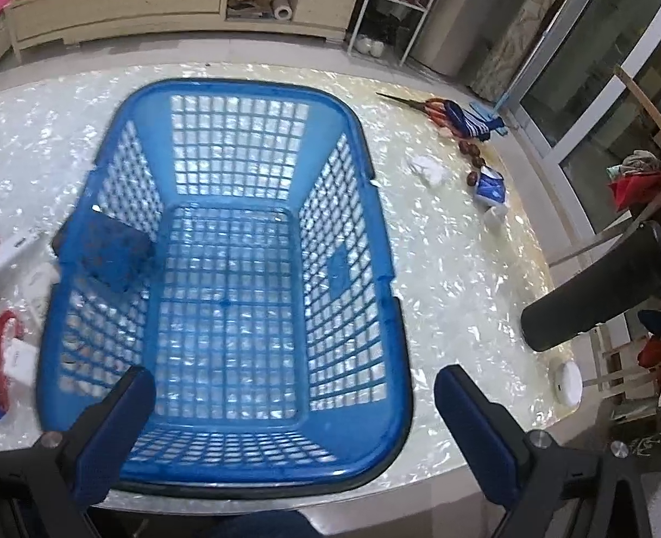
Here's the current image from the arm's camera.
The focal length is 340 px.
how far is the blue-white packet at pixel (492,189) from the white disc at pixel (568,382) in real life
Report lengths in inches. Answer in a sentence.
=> A string stretched from the white disc at pixel (568,382) to the blue-white packet at pixel (492,189) would measure 11.9 inches.
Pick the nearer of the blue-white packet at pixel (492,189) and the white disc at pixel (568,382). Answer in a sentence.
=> Of the blue-white packet at pixel (492,189) and the white disc at pixel (568,382), the lower depth value goes to the white disc.
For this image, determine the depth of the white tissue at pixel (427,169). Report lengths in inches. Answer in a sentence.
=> The estimated depth of the white tissue at pixel (427,169) from the camera is 17.7 inches.
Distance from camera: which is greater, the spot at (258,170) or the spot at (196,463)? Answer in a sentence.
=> Checking the spot at (258,170) against the spot at (196,463), the farther from the camera turns out to be the spot at (258,170).
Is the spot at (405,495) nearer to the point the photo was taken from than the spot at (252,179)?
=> No.
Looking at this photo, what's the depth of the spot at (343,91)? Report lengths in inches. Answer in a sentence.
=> Relative to the camera, the spot at (343,91) sits at a depth of 19.8 inches.
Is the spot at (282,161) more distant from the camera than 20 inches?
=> No.
